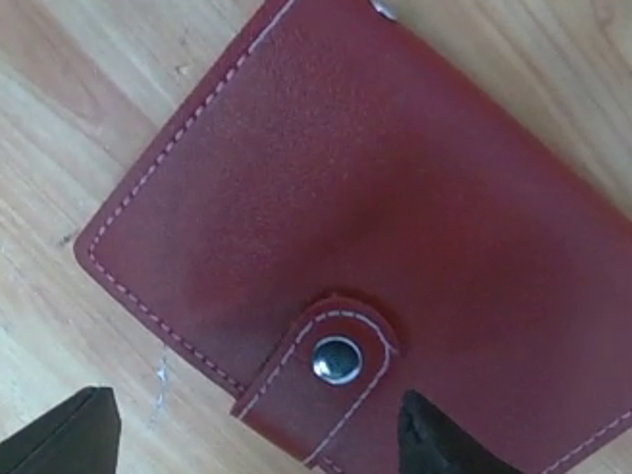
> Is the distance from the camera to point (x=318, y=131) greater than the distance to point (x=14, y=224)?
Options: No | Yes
No
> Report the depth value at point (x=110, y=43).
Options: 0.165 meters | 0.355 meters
0.165 meters
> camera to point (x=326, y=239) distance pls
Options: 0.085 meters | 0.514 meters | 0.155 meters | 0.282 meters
0.155 meters
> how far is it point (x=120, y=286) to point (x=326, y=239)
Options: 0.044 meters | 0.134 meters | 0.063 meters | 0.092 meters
0.044 meters
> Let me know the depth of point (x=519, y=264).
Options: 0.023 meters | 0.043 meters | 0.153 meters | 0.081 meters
0.153 meters
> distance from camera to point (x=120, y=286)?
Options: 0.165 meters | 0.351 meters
0.165 meters
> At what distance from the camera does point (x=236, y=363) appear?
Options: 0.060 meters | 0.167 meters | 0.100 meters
0.167 meters
